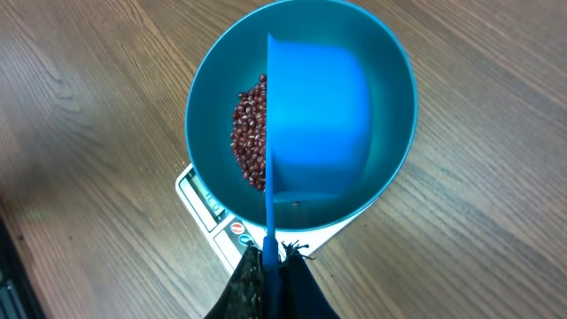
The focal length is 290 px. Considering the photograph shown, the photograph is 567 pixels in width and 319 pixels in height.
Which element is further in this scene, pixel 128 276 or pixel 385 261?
pixel 128 276

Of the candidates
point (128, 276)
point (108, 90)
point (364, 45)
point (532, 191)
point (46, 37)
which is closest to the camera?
point (364, 45)

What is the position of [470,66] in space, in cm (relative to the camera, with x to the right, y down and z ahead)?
(17.5, -8.5, 26.3)

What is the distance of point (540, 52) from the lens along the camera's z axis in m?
0.247

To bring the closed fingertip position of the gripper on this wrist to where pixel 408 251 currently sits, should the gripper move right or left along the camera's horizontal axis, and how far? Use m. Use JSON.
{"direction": "right", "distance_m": 0.116}

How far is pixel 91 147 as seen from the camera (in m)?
0.391

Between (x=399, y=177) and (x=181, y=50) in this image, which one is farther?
(x=181, y=50)

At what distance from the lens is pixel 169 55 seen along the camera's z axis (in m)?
0.369

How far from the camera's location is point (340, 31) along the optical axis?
8.75 inches

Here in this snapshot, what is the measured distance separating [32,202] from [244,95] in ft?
1.242

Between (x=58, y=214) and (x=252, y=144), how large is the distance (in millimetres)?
332

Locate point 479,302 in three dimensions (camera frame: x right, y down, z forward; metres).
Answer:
(0.167, 0.121, 0.239)

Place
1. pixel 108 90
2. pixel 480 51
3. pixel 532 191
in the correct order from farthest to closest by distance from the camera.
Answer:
pixel 108 90 > pixel 480 51 > pixel 532 191

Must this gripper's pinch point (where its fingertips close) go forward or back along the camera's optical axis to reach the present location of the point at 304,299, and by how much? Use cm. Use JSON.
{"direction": "back", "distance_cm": 3.4}

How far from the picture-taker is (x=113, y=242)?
1.181ft

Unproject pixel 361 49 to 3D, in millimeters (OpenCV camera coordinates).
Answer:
(62, -83, 218)

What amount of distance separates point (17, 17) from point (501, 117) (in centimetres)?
70.0

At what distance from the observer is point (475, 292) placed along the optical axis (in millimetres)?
240

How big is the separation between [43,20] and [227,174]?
0.457m

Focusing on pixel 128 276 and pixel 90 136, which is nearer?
pixel 128 276

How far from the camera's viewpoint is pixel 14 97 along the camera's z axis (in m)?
0.453

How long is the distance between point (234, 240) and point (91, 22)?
0.389 m

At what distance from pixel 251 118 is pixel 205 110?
4.0cm

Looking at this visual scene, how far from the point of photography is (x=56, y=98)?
424mm

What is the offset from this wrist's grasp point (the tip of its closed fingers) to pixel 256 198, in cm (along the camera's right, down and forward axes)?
(-2.0, -0.2, 14.5)

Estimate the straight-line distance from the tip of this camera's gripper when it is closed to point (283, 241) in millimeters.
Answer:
183

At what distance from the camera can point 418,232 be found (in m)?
0.259
